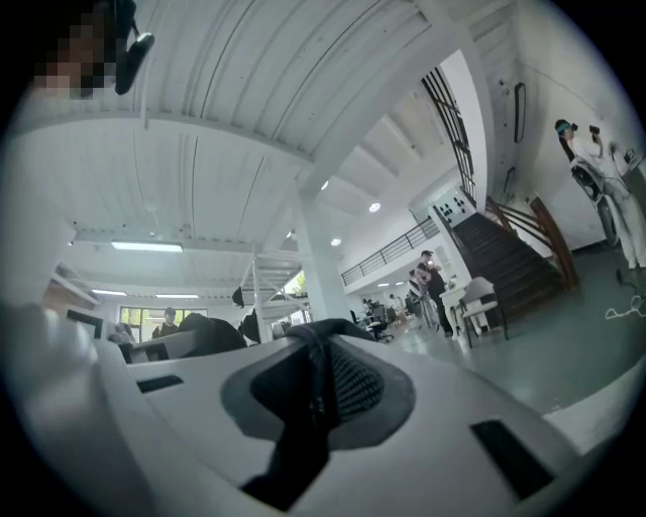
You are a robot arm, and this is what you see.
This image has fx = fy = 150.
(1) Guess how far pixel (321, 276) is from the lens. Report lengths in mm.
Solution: 1269 millimeters
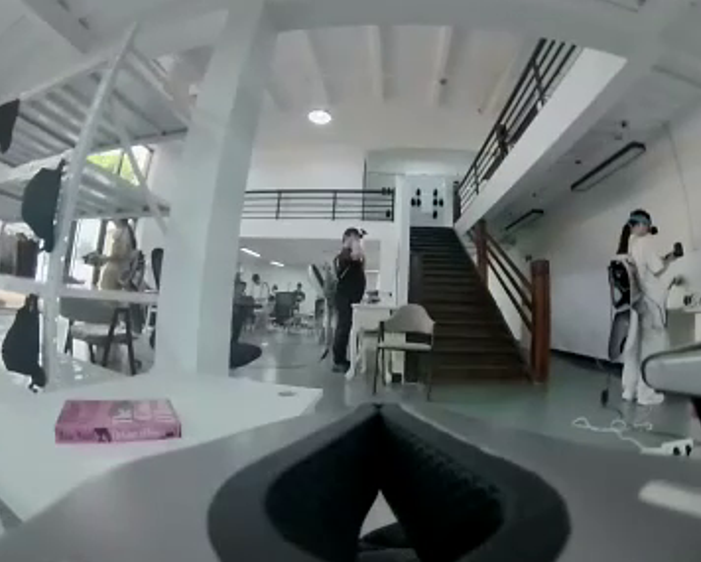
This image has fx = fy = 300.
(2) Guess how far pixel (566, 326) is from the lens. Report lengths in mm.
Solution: 4073 millimeters
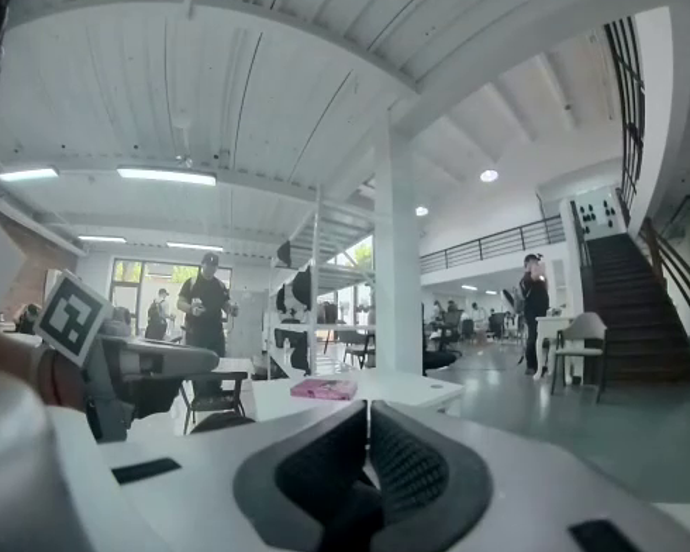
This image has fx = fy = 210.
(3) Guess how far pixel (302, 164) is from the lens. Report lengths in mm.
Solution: 2434 millimeters
